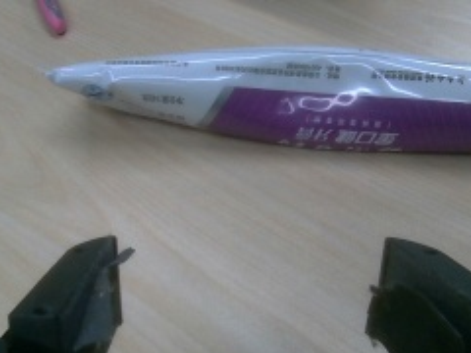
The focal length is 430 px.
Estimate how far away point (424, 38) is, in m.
0.209
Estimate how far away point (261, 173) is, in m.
0.173
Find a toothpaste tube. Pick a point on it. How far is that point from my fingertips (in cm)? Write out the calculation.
Where the fingertips would meet: pixel (243, 260), depth ≈ 11.2 cm
Toothpaste tube: pixel (324, 97), depth ≈ 15.9 cm
Ahead = object depth − fingertip depth = 15.9 − 11.2 = 4.7 cm
Right of the fingertips ≈ 3.4 cm
Down from the fingertips ≈ -5.8 cm
Total distance = √(ahead² + right² + down²) = √(4.7² + 3.4² + (-5.8)²) = 8.2 cm
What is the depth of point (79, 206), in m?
0.172
